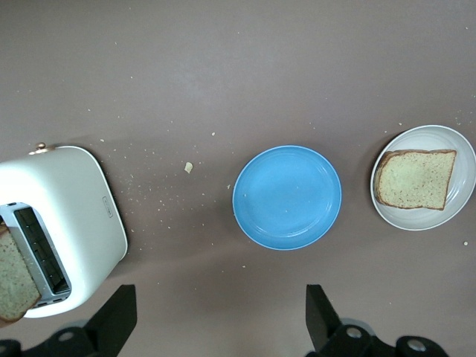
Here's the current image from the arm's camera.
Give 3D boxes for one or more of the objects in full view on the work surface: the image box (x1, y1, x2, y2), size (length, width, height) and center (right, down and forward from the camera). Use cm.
1. blue plate: [233, 146, 341, 250], [19.4, 19.2, 1.6], [9.1, 3.8, 53.5] cm

